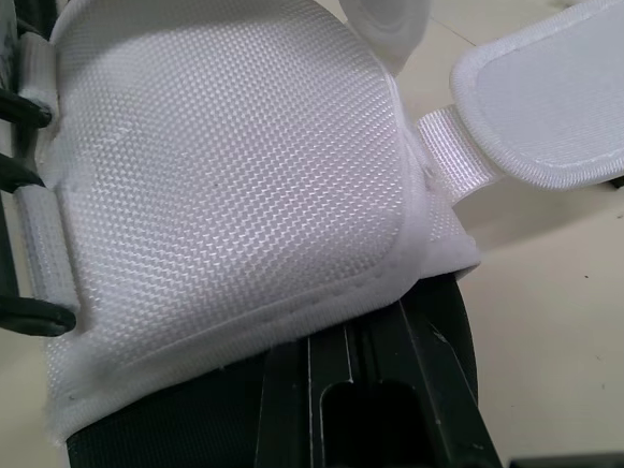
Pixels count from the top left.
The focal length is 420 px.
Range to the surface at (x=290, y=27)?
3.6 inches.

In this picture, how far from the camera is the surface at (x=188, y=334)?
2.6 inches.

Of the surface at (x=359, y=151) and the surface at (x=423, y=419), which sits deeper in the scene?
The surface at (x=359, y=151).

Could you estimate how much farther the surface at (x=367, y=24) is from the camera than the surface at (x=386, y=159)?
0.9 inches.

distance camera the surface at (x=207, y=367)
2.7 inches.

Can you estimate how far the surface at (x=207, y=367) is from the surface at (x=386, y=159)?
1.9 inches.

